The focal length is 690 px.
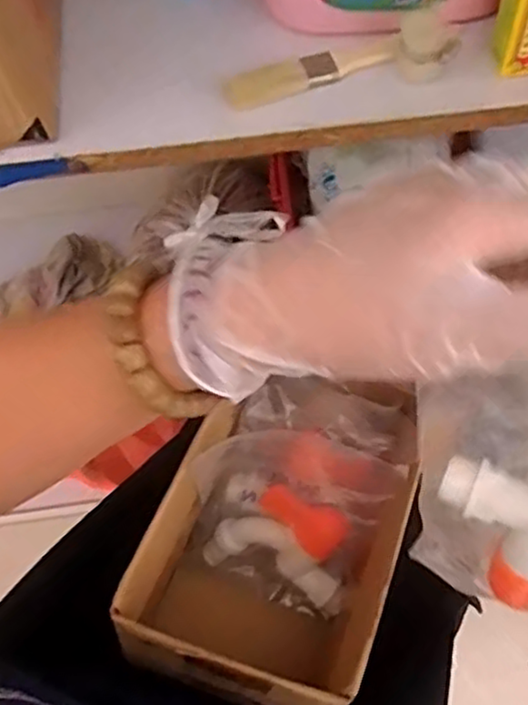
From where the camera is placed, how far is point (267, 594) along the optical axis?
0.456 metres

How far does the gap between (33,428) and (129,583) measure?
11.6 cm

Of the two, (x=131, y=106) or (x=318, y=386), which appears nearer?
(x=318, y=386)

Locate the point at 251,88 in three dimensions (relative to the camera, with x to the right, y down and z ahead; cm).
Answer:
(-0.6, -16.1, 43.4)

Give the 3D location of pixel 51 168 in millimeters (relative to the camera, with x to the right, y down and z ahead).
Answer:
(-124, -108, 434)

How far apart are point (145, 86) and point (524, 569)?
387 millimetres

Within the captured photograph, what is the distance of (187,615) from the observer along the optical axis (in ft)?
1.489

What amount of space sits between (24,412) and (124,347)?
5.9 centimetres

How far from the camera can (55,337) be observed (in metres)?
0.253

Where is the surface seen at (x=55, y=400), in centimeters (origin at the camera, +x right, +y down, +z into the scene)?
(-7.5, 1.8, 26.4)

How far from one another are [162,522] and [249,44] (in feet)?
1.035

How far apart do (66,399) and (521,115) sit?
1.085 ft

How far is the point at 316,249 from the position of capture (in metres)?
0.226

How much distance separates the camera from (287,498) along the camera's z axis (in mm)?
426

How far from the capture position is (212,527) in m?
0.455

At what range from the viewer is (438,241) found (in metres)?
0.209

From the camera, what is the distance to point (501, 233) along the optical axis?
21.1cm

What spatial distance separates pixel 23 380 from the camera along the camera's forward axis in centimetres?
25.9

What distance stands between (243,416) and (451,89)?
244mm
